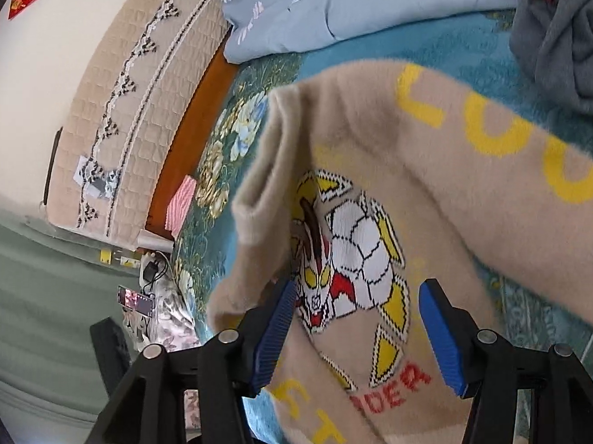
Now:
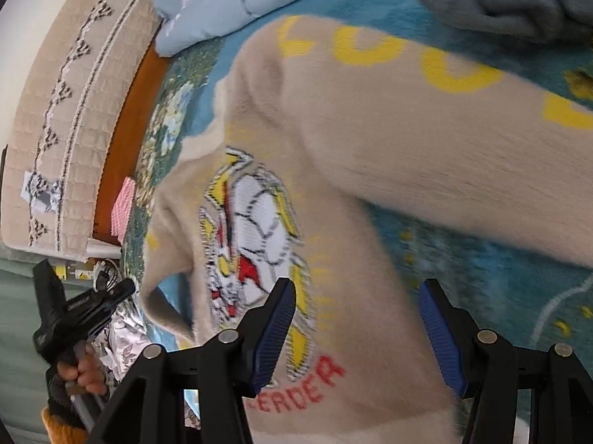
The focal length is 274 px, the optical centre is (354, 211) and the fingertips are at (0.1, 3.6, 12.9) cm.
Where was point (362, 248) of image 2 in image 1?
[461, 277]
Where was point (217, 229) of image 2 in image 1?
[303, 242]
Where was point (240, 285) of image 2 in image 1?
[330, 298]
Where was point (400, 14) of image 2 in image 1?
[490, 65]
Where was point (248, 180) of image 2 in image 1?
[350, 206]
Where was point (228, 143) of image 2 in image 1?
[324, 167]
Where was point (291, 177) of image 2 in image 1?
[394, 206]
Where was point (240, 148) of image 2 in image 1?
[338, 174]
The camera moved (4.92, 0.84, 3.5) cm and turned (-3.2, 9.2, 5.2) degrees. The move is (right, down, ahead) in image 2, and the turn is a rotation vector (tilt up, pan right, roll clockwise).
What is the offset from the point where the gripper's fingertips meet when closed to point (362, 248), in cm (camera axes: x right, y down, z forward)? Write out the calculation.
Match in image 1: (461, 277)
Lens distortion: too large to triangulate
Depth by eye ≈ 17.3 cm
Right of the camera = (x - centre x) * depth / focal length = (362 - 354) * 17.3 / 274 = 0.5 cm
Down from the camera = (y - centre y) * depth / focal length = (248 - 211) * 17.3 / 274 = 2.3 cm
Offset = (right, down, depth) - fingertips = (0.5, 2.3, 17.3) - (0.1, 3.6, 12.9) = (0.4, -1.3, 4.4) cm
Between the fingers? no
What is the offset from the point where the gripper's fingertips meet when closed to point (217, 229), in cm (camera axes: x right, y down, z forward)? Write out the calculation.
Match in image 1: (303, 242)
Lens distortion: too large to triangulate
Depth by eye ≈ 28.4 cm
Right of the camera ≈ -15.5 cm
Down from the camera ≈ 2.1 cm
Offset = (right, down, depth) - fingertips = (-15.5, 2.1, 28.4) - (0.1, 3.6, 12.9) = (-15.6, -1.5, 15.5) cm
Between the fingers? no
